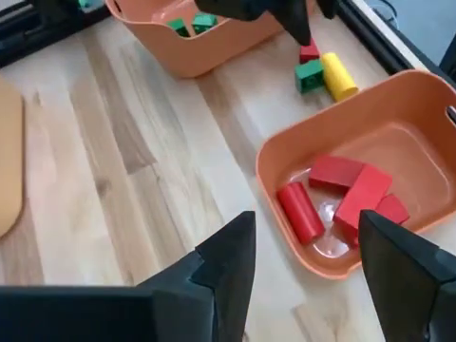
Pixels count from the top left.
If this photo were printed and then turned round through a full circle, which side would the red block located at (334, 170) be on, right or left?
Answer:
right
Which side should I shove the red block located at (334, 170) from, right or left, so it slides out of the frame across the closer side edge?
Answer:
left
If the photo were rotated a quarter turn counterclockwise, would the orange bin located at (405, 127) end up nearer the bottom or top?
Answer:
top
